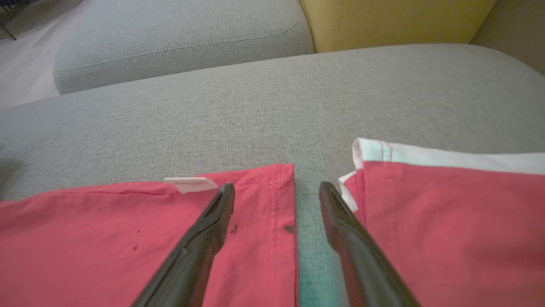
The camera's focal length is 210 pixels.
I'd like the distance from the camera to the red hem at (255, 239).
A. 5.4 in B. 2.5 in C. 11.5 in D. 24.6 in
A.
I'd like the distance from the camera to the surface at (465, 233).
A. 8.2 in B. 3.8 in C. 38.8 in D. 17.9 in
B.
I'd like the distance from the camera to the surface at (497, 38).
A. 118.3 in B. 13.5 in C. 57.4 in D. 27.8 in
B.
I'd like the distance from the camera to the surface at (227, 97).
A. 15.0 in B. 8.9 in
B.
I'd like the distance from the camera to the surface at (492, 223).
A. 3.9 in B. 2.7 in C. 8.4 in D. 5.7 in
A.
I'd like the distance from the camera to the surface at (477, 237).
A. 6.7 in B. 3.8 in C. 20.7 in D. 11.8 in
B.
